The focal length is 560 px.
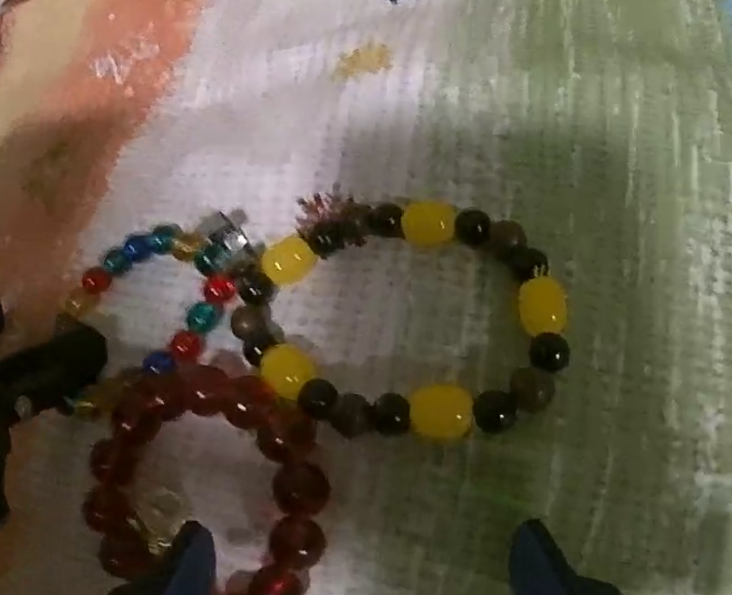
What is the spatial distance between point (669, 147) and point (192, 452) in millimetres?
161

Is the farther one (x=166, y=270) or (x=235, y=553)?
(x=166, y=270)

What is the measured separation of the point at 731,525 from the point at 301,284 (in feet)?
0.413

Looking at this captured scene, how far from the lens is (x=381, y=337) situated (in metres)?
0.140

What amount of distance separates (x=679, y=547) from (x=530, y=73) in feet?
0.468

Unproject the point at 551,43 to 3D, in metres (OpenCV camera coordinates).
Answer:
(0.062, -0.089, 0.169)

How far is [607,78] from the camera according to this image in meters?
0.157

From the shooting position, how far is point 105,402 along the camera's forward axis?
0.485 ft

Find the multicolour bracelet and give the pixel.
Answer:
[149, 300]

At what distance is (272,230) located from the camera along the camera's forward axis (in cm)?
16.1

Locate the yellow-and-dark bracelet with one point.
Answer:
(412, 322)

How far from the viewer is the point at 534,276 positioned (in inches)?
5.14

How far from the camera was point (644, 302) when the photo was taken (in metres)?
0.126

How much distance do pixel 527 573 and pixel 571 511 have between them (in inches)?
0.91

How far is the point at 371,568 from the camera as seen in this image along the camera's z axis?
4.55 inches

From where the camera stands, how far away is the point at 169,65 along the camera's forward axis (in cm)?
21.3

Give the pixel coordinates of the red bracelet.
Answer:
(204, 499)

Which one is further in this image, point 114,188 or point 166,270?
point 114,188

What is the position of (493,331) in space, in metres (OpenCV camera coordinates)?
(0.031, 0.008, 0.134)

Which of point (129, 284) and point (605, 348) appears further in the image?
point (129, 284)
